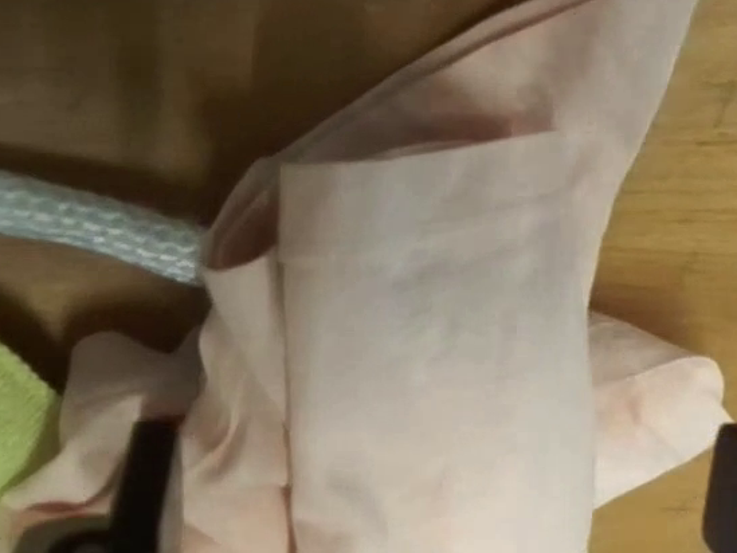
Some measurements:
- Find the real distance, not the image one, between point (69, 540) and the peach cloth at (434, 341).
- 11.0 cm.
- Find the real distance, not the image one, between point (592, 77) and point (381, 451).
- 9.1 cm.
- Find the real distance, not the image one, between point (681, 434) and point (234, 493).
- 13.3 cm.
- Find the real distance, not the image one, between point (626, 439) and point (167, 10).
- 16.3 cm.
